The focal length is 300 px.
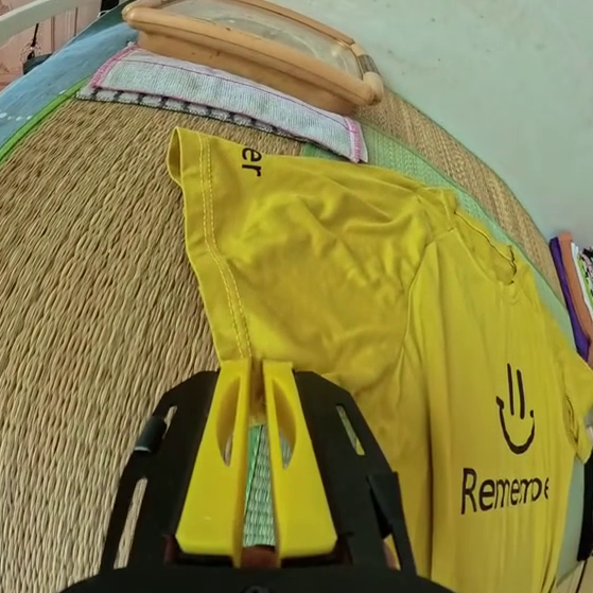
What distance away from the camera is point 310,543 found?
0.051m

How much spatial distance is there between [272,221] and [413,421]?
249 mm

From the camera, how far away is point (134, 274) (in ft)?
0.724

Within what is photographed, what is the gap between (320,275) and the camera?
0.983 ft

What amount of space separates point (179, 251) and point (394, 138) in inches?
20.48

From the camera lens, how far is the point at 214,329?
0.221 metres

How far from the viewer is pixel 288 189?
0.324 metres

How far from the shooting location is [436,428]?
295 mm

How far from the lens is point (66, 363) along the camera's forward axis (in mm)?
166

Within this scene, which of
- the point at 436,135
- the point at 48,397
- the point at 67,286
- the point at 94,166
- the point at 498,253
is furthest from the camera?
the point at 436,135

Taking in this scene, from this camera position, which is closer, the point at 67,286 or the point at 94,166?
the point at 67,286

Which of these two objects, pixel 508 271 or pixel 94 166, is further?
pixel 508 271

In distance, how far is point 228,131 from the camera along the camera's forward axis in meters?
0.354

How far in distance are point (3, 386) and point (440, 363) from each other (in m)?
0.435

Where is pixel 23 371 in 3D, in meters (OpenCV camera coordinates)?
(-0.191, 0.041, 0.148)

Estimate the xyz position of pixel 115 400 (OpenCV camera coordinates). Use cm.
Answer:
(-12.6, 6.7, 17.2)

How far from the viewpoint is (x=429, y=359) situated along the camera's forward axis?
1.084ft

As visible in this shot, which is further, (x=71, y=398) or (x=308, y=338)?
(x=308, y=338)

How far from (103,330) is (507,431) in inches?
21.50

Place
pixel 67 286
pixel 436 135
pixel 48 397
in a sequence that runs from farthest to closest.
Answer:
pixel 436 135
pixel 67 286
pixel 48 397

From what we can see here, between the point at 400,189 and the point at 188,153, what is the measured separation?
329 mm

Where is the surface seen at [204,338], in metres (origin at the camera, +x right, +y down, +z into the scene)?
(-0.072, 0.032, 0.224)

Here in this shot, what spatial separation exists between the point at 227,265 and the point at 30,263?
16.6 centimetres
